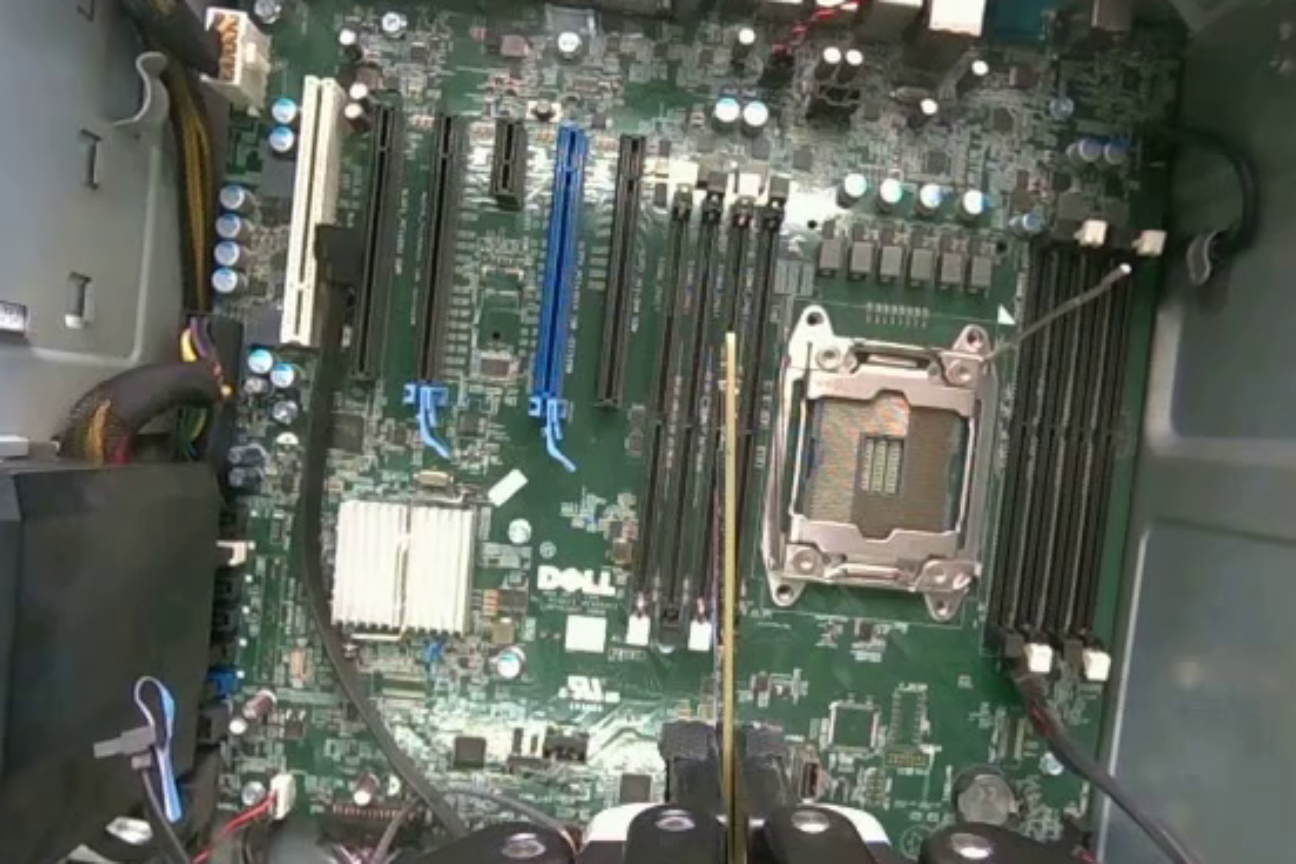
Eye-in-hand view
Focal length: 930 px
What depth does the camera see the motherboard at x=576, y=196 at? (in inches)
about 12.2 inches
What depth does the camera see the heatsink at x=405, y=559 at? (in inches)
about 12.2 inches
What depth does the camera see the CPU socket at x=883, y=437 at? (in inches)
about 12.6 inches
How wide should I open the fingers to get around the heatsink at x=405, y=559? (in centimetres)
about 4.5 centimetres
